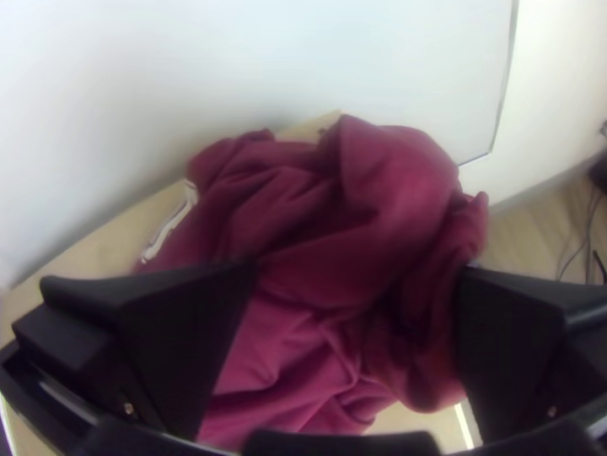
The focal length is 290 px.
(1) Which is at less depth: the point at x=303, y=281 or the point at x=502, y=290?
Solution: The point at x=502, y=290
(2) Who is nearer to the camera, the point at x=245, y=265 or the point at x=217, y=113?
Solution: The point at x=245, y=265
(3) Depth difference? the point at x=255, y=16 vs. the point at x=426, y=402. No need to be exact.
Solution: 16 cm
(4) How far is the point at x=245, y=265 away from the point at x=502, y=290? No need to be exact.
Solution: 8 cm
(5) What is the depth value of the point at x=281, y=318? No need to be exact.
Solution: 11 cm
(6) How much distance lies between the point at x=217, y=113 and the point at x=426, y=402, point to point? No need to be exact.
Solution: 37 cm
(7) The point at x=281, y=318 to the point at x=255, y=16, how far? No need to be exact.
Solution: 29 cm
